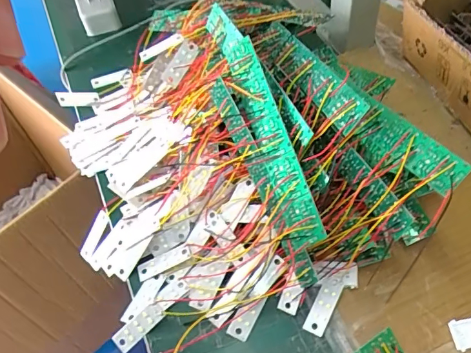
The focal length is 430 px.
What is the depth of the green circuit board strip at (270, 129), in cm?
32.7
